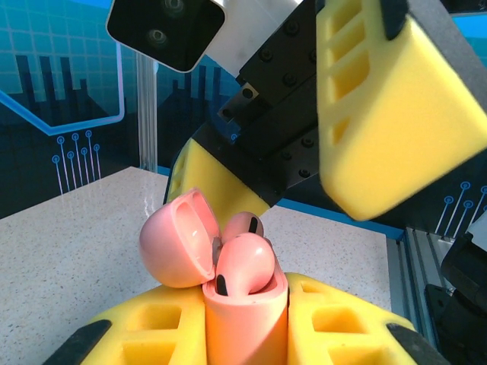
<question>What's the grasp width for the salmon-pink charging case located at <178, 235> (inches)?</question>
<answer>0.8 in.</answer>
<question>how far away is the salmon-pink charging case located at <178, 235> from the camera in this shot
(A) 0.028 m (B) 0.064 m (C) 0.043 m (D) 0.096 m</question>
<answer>B</answer>
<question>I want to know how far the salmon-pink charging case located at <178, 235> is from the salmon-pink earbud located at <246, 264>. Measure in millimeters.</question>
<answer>18 mm.</answer>
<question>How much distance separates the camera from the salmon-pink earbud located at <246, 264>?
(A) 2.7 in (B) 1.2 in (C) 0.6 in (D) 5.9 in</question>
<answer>A</answer>
